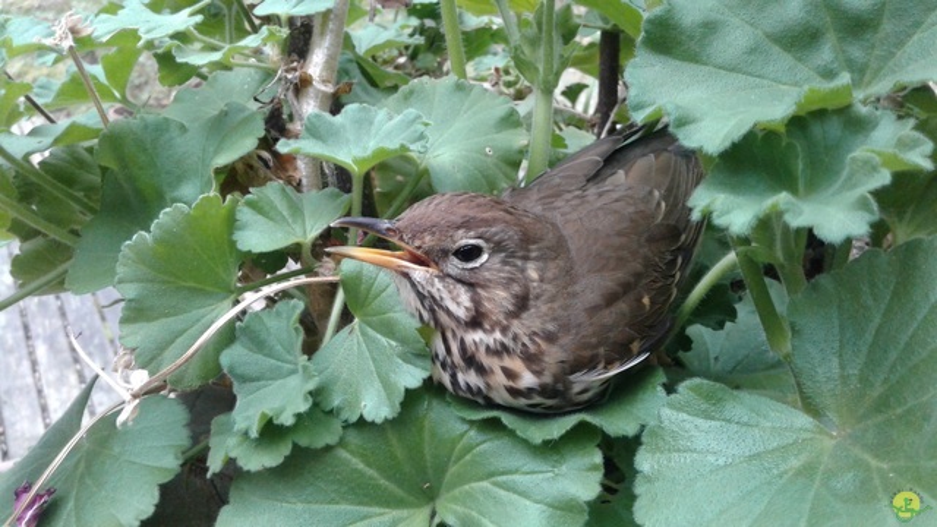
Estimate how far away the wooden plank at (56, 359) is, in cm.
62.8
